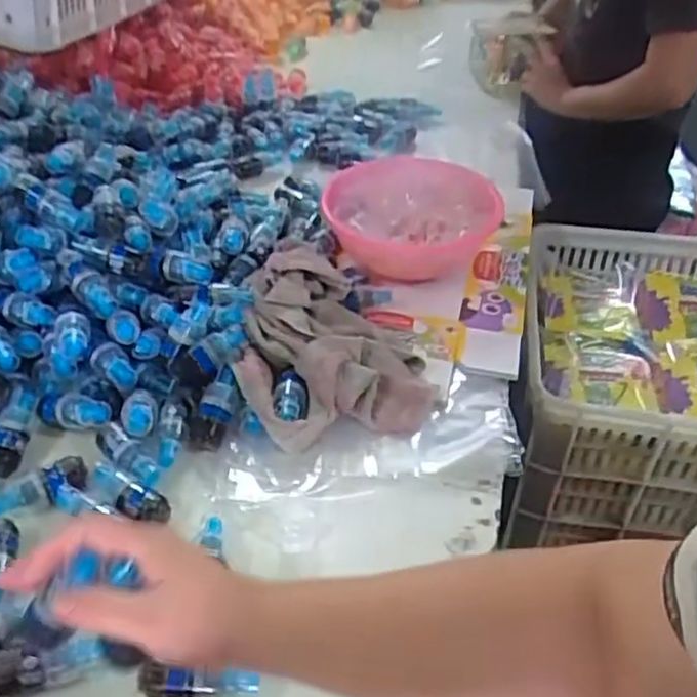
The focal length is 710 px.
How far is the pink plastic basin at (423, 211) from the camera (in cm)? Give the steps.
Opposite edges: (321, 213), (504, 213)
Actual size ≈ 23.0 cm
Size in pixels = 504 − 321 = 183 px
Depth = focal length × actual size / size in pixels = 710 × 23.0 / 183 = 89.2 cm
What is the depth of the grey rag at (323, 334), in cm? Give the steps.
Opposite edges: (258, 268), (415, 433)
Actual size ≈ 22.8 cm
Size in pixels = √((415 − 258)² + (433 − 268)²) = 228 px
Depth = focal length × actual size / size in pixels = 710 × 22.8 / 228 = 71.0 cm
